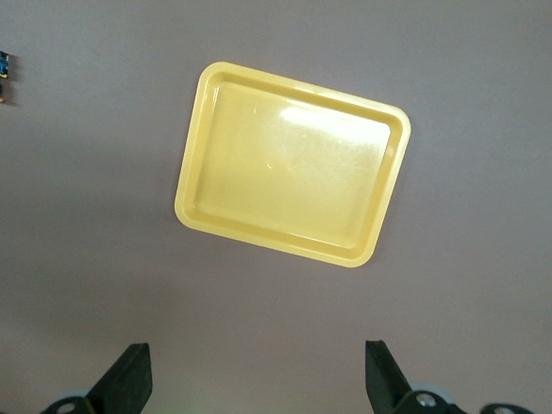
Between the point at <510, 177> and the point at <223, 44>, how far is it, in centimeters? 50.7
How far off is the point at <88, 325> from whoever took this picture, in centimeters? 67.1
Depth to the point at <223, 44>, please. I need it in centimeters. 57.2
depth of the point at <319, 72>
I need it in centimeters. 57.1
How far does the point at <171, 23> lie from the point of view of this shot, in centimeters? 56.9
Find the distance between the point at <510, 177> and the camera. I need it in centimeters. 58.6
